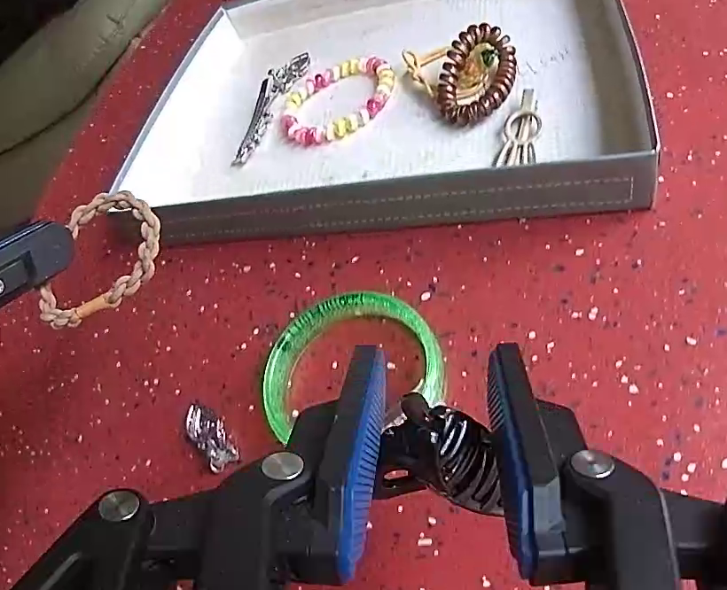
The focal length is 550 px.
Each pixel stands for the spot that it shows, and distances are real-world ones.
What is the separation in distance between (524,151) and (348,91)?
4.98 inches

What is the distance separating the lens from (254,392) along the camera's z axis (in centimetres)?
23.9

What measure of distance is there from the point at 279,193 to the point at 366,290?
5.9cm

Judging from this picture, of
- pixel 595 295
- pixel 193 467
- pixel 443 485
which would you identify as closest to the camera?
pixel 443 485

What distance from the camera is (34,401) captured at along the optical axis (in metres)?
0.296

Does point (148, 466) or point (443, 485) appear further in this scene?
point (148, 466)

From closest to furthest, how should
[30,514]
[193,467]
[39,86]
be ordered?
[193,467], [30,514], [39,86]

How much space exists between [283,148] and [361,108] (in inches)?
2.07

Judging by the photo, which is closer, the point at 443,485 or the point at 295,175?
the point at 443,485

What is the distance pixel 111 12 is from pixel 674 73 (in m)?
0.945

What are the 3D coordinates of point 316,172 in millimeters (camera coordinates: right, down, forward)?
(-26, -66, 290)

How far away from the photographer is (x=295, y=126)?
0.999 feet

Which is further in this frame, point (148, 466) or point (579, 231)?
point (148, 466)

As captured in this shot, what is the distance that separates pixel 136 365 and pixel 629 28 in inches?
12.08

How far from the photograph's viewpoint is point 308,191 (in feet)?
0.783

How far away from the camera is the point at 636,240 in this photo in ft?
0.680

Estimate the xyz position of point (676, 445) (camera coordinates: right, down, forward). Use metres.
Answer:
(0.107, 0.056, 0.165)

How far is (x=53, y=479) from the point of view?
25.9 centimetres

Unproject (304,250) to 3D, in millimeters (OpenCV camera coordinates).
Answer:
(-29, -22, 270)

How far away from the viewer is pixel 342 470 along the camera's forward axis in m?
0.078

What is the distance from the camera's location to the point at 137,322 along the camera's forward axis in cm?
28.9

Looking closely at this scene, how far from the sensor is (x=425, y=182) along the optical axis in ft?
0.721

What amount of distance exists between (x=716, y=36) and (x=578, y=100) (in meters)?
0.107
